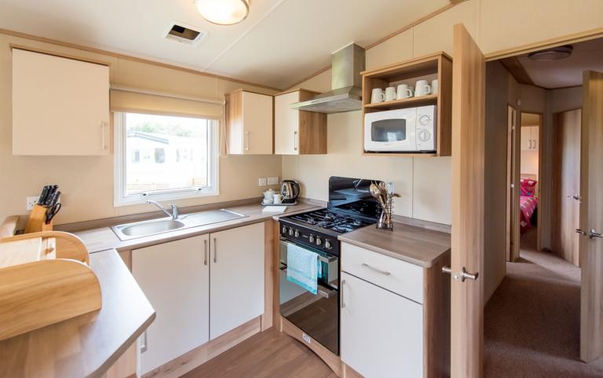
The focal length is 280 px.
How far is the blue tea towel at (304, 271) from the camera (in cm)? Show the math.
Opposite edges: (287, 243), (316, 294)
Real span ≈ 42.4 cm
Apparent span = √((316 - 287)² + (294 - 243)²) = 59 px
Depth = focal length × real span / apparent span = 280 × 42.4 / 59 = 201.2 cm
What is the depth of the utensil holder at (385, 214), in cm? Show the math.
Opposite edges: (387, 193), (387, 229)
Real span ≈ 25.7 cm
Apparent span = 229 - 193 = 36 px
Depth = focal length × real span / apparent span = 280 × 25.7 / 36 = 199.9 cm
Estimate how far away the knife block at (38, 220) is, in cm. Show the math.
Opposite edges: (36, 203), (36, 232)
Real span ≈ 17.0 cm
Apparent span = 232 - 203 = 29 px
Depth = focal length × real span / apparent span = 280 × 17.0 / 29 = 164.1 cm
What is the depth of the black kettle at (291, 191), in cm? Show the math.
Opposite edges: (290, 179), (290, 203)
Real span ≈ 25.0 cm
Apparent span = 203 - 179 = 24 px
Depth = focal length × real span / apparent span = 280 × 25.0 / 24 = 291.7 cm
